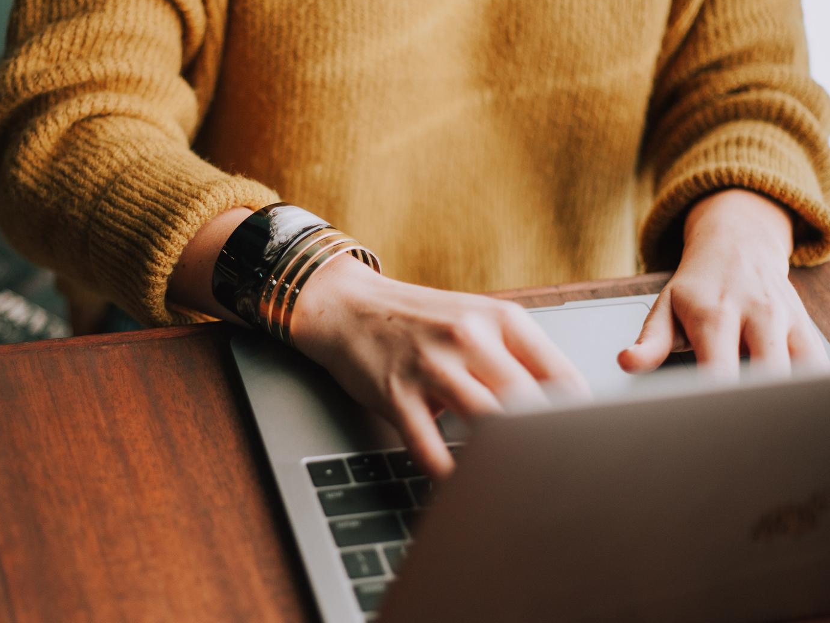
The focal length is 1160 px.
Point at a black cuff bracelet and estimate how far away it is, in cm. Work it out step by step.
Pixel: (257, 255)
Opposite edges: (222, 304), (295, 206)
Apparent size = √((295 − 222)² + (304 − 206)²) = 122 px
Actual size ≈ 5.9 cm
Depth = focal length × actual size ÷ apparent size = 1160 × 5.9 ÷ 122 = 56.1 cm
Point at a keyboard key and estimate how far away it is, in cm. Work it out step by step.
Pixel: (365, 499)
Opposite edges: (321, 501), (408, 495)
Apparent size = √((408 − 321)² + (501 − 495)²) = 87 px
Actual size ≈ 3.6 cm
Depth = focal length × actual size ÷ apparent size = 1160 × 3.6 ÷ 87 = 48.0 cm
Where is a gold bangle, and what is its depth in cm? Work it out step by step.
Pixel: (284, 269)
Opposite edges: (257, 315), (326, 228)
Apparent size = √((326 − 257)² + (315 − 228)²) = 111 px
Actual size ≈ 5.3 cm
Depth = focal length × actual size ÷ apparent size = 1160 × 5.3 ÷ 111 = 55.4 cm
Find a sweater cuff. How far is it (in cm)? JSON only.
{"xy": [747, 171], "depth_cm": 65.2}
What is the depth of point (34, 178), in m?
0.621
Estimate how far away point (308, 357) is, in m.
0.541
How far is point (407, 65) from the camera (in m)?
0.743
